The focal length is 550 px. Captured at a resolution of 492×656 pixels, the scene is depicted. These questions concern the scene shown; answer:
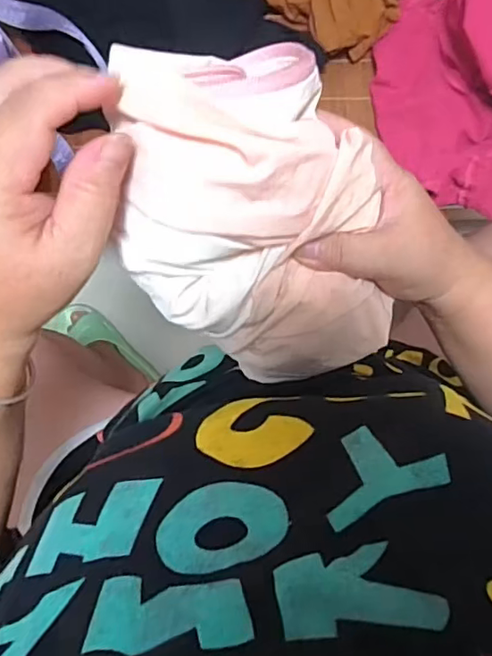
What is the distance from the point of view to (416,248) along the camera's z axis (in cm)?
29.5

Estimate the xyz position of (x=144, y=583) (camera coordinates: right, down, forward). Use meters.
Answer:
(-0.036, 0.093, 0.215)

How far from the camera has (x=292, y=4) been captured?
0.684 metres

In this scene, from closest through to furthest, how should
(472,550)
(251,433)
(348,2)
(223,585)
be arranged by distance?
(472,550) < (223,585) < (251,433) < (348,2)

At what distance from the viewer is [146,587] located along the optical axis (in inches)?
8.48

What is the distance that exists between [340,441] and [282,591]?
0.230ft

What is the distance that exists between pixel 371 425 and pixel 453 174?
47.6 centimetres

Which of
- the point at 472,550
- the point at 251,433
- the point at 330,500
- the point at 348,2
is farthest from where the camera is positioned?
the point at 348,2

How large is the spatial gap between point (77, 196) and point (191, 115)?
6.0cm

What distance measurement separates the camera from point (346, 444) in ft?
0.819

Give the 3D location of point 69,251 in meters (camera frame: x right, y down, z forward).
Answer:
(-0.074, -0.033, 0.244)

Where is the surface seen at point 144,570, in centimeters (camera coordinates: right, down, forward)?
(-3.7, 9.0, 21.8)

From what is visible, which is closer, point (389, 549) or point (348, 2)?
point (389, 549)

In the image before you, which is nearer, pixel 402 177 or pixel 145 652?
pixel 145 652

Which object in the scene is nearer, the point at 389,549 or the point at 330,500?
the point at 389,549

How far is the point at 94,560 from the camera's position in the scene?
8.74 inches

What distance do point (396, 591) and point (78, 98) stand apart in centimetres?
22.5

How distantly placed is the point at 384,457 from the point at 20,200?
0.599ft

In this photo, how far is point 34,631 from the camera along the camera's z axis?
21.1 centimetres

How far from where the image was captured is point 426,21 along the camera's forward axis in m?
0.676

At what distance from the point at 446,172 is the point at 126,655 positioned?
58.7cm

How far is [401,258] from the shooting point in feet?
0.966

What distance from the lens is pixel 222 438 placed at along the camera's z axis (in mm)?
281
